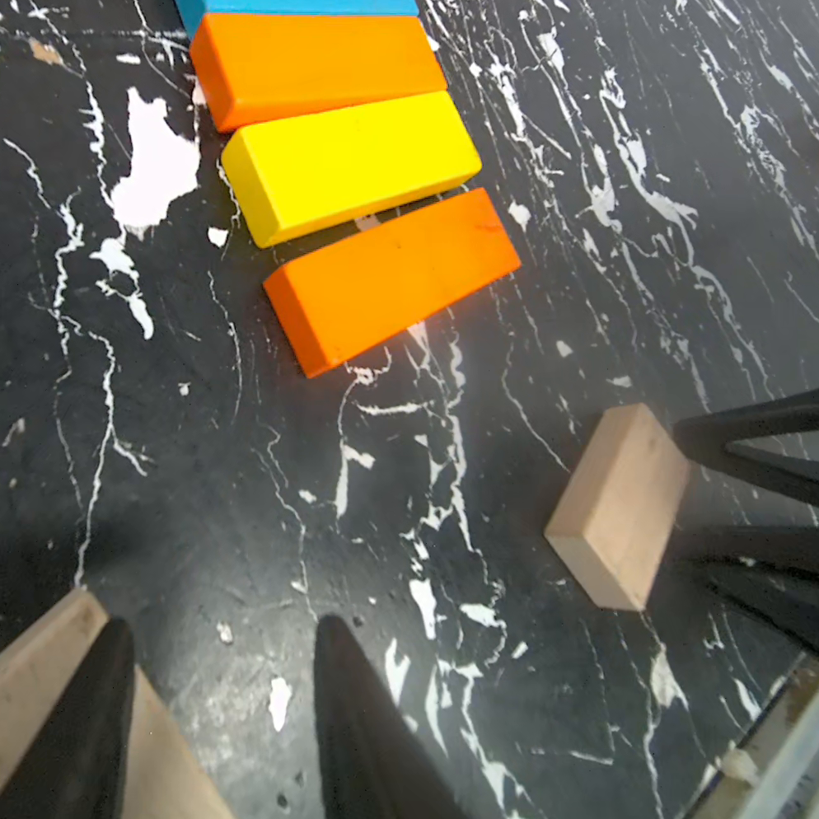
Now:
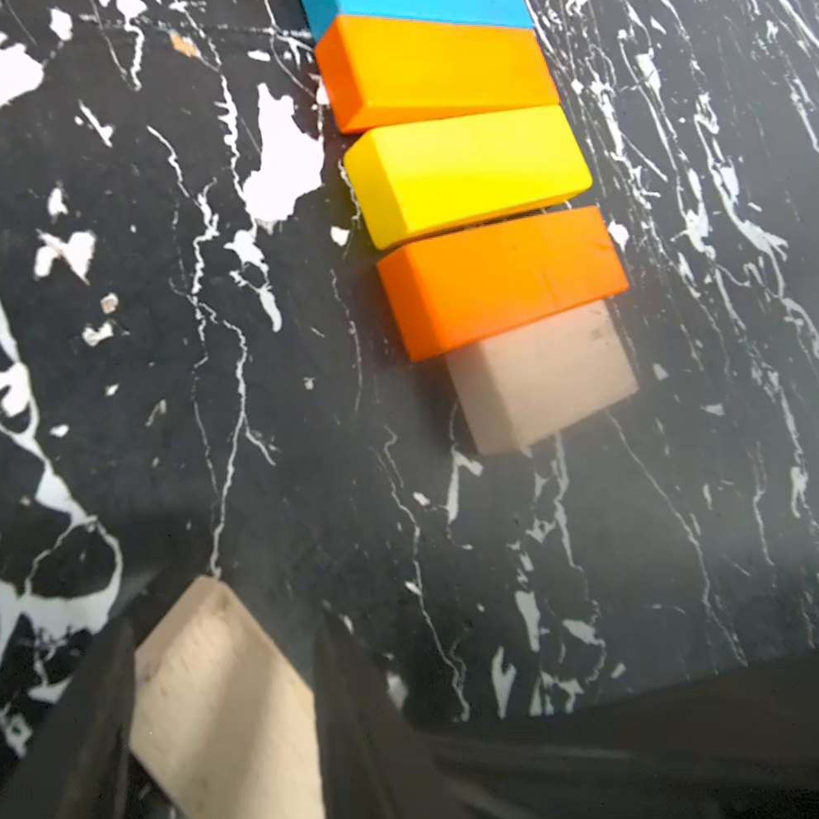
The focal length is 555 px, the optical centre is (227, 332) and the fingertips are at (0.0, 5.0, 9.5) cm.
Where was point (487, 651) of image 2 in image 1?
[379, 644]
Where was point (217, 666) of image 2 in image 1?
[65, 680]
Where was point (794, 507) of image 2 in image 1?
[704, 472]
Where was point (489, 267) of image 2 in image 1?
[374, 261]
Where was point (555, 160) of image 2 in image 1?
[442, 147]
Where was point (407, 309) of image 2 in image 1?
[287, 309]
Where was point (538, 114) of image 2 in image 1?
[424, 101]
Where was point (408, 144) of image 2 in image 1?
[279, 142]
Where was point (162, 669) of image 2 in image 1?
[3, 697]
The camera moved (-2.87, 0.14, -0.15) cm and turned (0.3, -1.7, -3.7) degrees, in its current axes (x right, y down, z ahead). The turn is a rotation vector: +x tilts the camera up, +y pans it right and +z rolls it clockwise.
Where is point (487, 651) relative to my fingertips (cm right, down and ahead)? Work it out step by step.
In image 1: (379, 644)
Lens distortion: small
With the camera's turn undone = (379, 644) rotated by (-0.3, 1.7, 3.7) degrees = (376, 660)
Parallax in x = 376 − 487 = -111 px
Pixels from centre = 376 − 227 = 149 px
Depth = (focal length × move right − pixels from centre × move ahead) / parallax = (555 × (-2.87) − 149 × (-0.15)) / (-111) = (-1592.85 − (-22.35)) / (-111) = -1570.5 / (-111) = 14.1 cm
Right of the camera ≈ 6.6 cm
Down from the camera ≈ 7.6 cm
From the fingertips = (right, down, depth) − fingertips = (6.6, 7.6, 14.1) − (0.0, 5.0, 9.5) = (6.6, 2.6, 4.6) cm
Between the fingers? no
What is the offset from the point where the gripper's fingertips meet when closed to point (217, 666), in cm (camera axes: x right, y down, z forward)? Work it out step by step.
In image 1: (65, 680)
Lens distortion: small
With the camera's turn undone = (65, 680) rotated by (-0.3, 1.7, 3.7) degrees = (60, 670)
Parallax in x = 60 − 217 = -157 px
Pixels from centre = 60 − 227 = -167 px
Depth = (focal length × move right − pixels from centre × move ahead) / parallax = (555 × (-2.87) − (-167) × (-0.15)) / (-157) = (-1592.85 − 25.05) / (-157) = -1617.9 / (-157) = 10.3 cm
Right of the camera ≈ -0.2 cm
Down from the camera ≈ 5.8 cm
From the fingertips = (right, down, depth) − fingertips = (-0.2, 5.8, 10.3) − (0.0, 5.0, 9.5) = (-0.2, 0.8, 0.8) cm
Between the fingers? maybe
